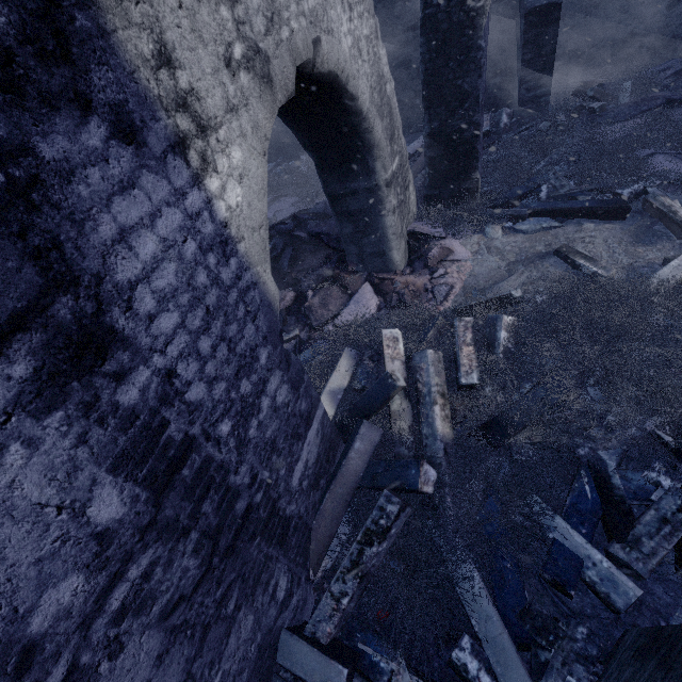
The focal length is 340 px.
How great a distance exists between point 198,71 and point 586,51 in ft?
34.3

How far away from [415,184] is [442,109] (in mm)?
1338

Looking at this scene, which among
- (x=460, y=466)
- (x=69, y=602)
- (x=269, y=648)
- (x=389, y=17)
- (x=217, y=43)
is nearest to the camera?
(x=69, y=602)

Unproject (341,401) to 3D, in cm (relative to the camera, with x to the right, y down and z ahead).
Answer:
(1, 67, 381)

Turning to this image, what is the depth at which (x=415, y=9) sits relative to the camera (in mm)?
7633

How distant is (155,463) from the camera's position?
4.63 feet

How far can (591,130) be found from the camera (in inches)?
237

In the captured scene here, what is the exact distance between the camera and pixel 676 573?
2.38 meters

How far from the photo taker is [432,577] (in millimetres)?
2535

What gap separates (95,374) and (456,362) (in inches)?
126

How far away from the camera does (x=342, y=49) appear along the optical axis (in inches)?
116

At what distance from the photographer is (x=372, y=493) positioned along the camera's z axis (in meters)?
2.96

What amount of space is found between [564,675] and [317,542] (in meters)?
1.75

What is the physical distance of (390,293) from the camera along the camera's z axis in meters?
5.07

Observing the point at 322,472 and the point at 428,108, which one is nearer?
the point at 322,472

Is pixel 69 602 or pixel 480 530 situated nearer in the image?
pixel 69 602

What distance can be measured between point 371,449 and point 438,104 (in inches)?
206

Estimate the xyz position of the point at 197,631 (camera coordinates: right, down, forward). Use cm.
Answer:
(-73, 147, 173)

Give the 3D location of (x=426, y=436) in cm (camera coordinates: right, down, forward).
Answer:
(79, 88, 315)

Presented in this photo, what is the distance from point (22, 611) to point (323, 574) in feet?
7.98

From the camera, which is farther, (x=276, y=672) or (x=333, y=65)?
(x=333, y=65)

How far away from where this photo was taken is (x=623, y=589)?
89.6 inches

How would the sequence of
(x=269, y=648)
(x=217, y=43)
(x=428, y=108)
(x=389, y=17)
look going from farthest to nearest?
(x=389, y=17) → (x=428, y=108) → (x=269, y=648) → (x=217, y=43)
